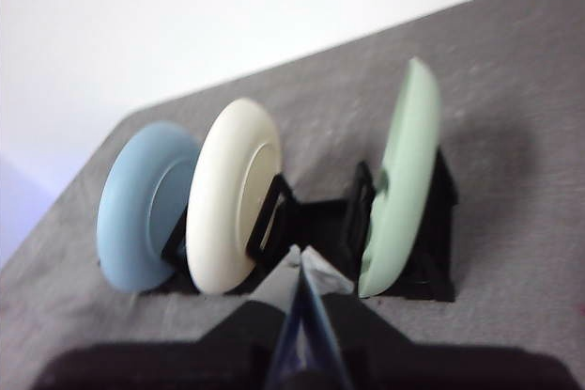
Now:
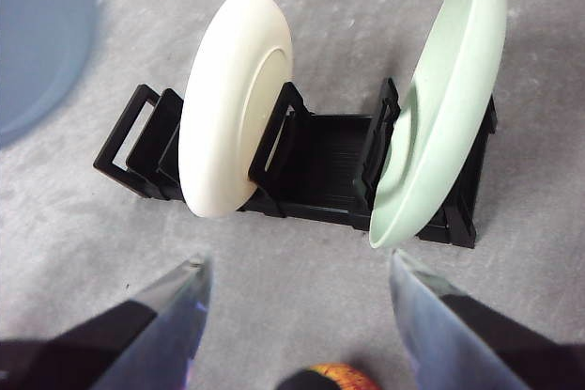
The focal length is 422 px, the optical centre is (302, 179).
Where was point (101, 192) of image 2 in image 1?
[101, 294]
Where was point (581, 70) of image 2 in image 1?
[521, 150]
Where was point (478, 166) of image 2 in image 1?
[448, 231]
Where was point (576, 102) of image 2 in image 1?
[520, 174]
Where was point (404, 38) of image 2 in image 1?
[373, 140]
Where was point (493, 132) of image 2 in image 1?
[457, 203]
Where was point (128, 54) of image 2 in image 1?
hidden
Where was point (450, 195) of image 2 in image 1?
[422, 242]
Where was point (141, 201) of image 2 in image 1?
[140, 298]
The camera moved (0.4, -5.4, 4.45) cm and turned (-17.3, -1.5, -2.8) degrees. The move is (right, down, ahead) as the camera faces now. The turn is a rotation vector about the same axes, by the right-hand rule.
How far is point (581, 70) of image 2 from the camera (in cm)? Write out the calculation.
In image 1: (521, 150)
Lens distortion: small
Without the rotation = (521, 150) rotated by (17.3, 1.5, 2.8) degrees = (555, 26)
Parallax in y = 26 - 70 = -44 px
Pixels from centre = 26 - 179 = -153 px
Depth = (focal length * move down - pixels from centre * move ahead) / parallax = (422 * (-5.4) - (-153) * 4.45) / (-44) = (-2278.8 - (-680.85)) / (-44) = -1597.95 / (-44) = 36.3 cm
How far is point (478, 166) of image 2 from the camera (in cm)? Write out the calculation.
In image 1: (448, 231)
Lens distortion: small
Without the rotation = (448, 231) rotated by (17.3, 1.5, 2.8) degrees = (462, 110)
Parallax in y = 110 - 166 = -56 px
Pixels from centre = 110 - 179 = -69 px
Depth = (focal length * move down - pixels from centre * move ahead) / parallax = (422 * (-5.4) - (-69) * 4.45) / (-56) = (-2278.8 - (-307.05)) / (-56) = -1971.75 / (-56) = 35.2 cm
